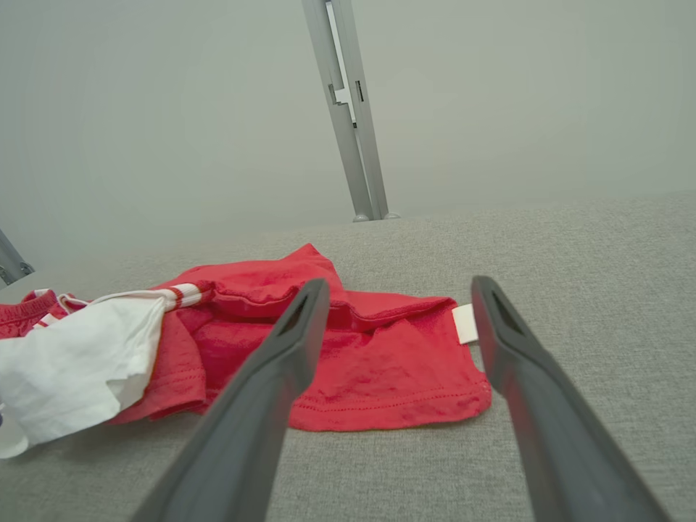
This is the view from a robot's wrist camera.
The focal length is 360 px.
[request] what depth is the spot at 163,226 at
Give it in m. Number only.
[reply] 0.895
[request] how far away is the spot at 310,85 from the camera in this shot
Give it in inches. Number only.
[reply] 25.9
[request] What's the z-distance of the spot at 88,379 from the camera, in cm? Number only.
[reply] 21.1
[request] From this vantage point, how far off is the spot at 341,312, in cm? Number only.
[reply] 23.7
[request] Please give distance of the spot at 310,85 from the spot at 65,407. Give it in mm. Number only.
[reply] 608
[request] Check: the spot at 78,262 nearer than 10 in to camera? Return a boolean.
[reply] False
